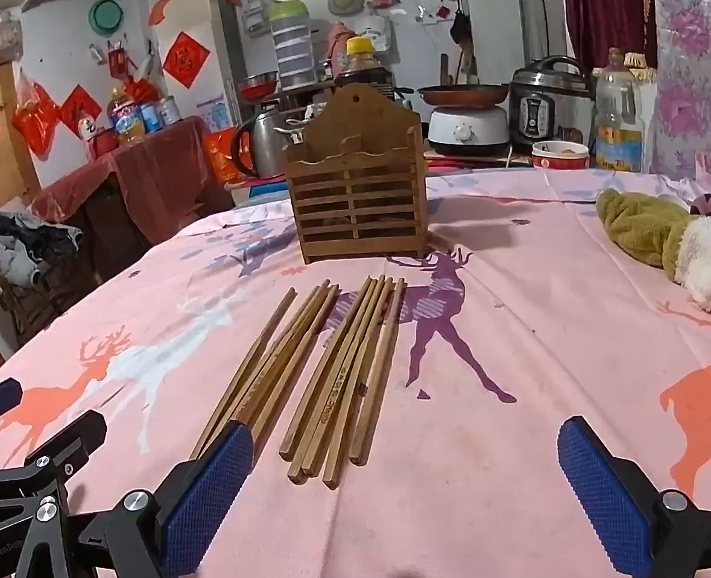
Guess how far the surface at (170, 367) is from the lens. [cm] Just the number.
28
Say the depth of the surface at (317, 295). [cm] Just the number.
34
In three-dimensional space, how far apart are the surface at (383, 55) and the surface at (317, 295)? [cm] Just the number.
238
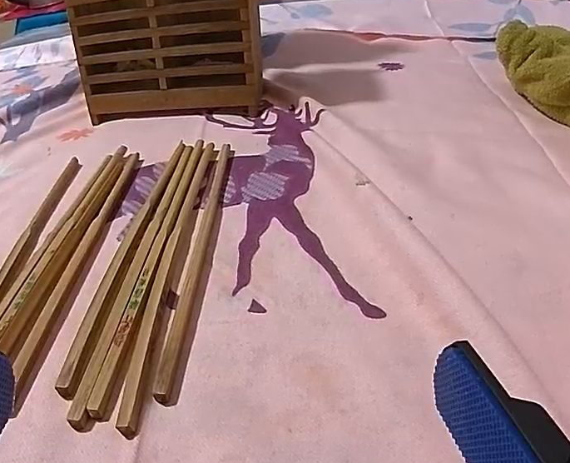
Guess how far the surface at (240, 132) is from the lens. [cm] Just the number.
36
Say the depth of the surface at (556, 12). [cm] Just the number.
56
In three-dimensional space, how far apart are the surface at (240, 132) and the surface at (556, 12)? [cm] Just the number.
50
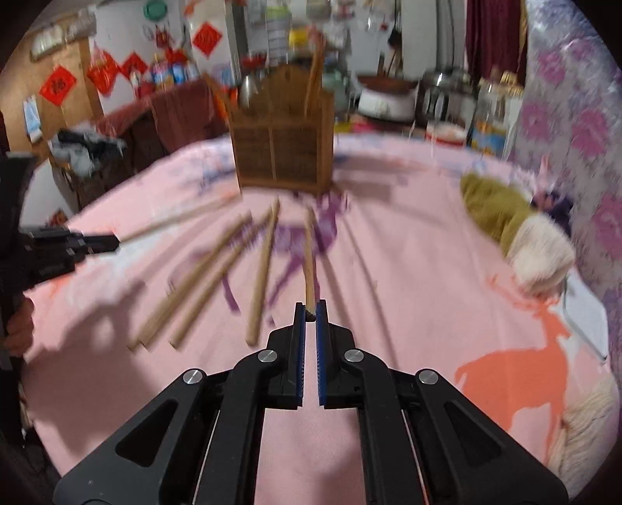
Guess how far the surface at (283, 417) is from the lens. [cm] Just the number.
12
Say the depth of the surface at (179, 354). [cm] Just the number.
15
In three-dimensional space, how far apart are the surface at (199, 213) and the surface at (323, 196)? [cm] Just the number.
18
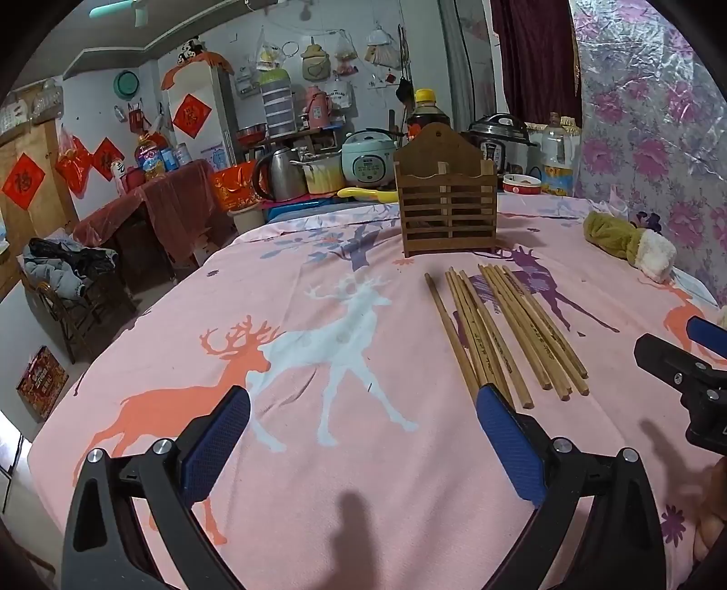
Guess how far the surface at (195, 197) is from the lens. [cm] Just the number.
162
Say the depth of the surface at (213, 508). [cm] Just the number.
12
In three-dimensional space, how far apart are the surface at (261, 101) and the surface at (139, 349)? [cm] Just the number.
261
